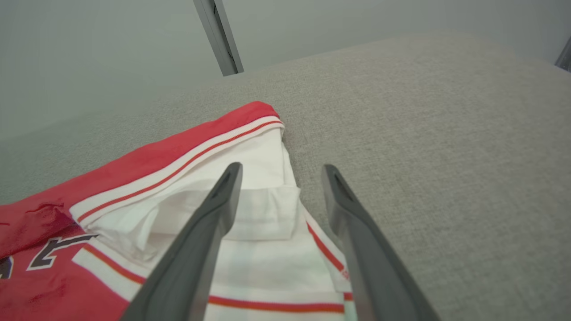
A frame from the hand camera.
**Question:** With the spot at pixel column 457, row 195 as zero, what's the depth of the spot at pixel column 136, row 167 (cm)?
**Answer:** 4.7

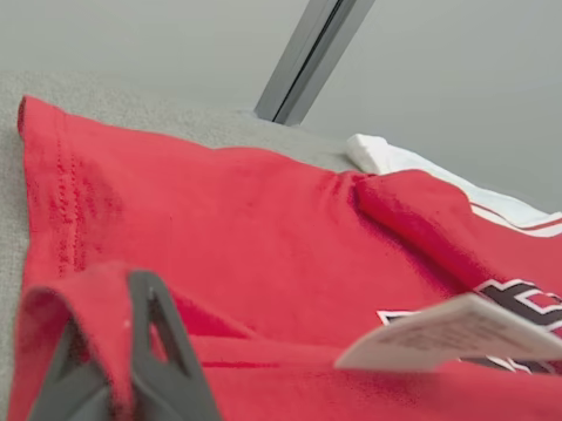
**Question:** With the spot at pixel column 79, row 174 as zero, what's the depth of the spot at pixel column 238, row 4 (cm)?
**Answer:** 41.9

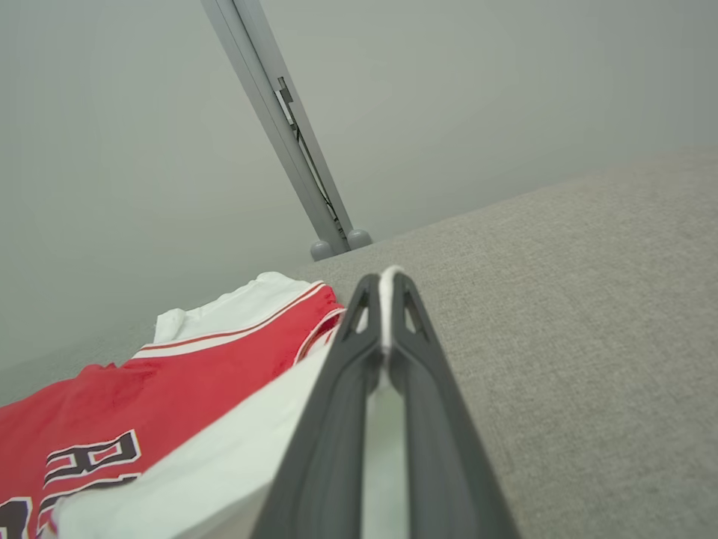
**Question:** With the spot at pixel column 491, row 23 as zero, what's the depth of the spot at pixel column 13, row 141 (cm)?
**Answer:** 9.3

